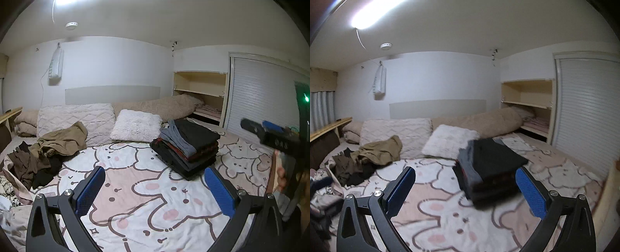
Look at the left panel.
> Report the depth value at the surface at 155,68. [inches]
54.1 inches.
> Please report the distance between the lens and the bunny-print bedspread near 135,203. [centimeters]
38.4 centimeters.
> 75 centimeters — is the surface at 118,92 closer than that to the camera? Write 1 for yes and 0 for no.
0
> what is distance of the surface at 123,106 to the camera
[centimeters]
112.6 centimeters.
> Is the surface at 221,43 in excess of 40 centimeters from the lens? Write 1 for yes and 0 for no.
1
